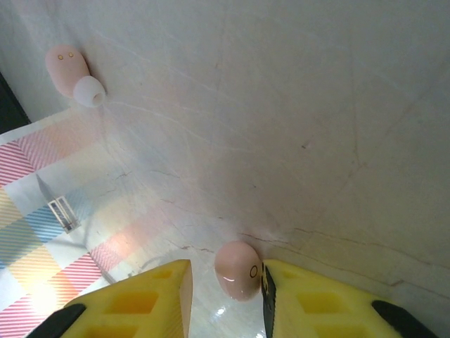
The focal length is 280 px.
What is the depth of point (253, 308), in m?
0.124
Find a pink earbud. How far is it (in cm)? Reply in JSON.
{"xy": [66, 65], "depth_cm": 11.0}
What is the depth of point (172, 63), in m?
0.077
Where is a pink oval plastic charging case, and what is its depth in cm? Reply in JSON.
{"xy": [238, 265], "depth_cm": 9.0}
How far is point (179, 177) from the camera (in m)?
0.110
